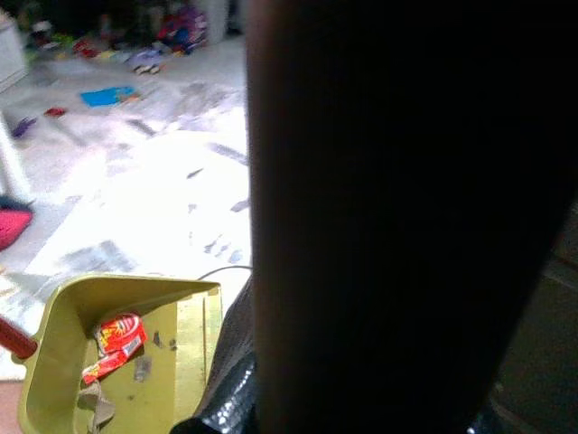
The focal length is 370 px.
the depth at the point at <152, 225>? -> Approximately 48.3 in
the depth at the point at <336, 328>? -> Approximately 2.5 in
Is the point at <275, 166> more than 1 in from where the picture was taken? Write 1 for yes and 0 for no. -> 1
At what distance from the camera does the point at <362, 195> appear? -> Approximately 2.4 in
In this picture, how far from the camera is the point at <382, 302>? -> Approximately 2.5 in
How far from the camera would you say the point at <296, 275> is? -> Approximately 2.6 in
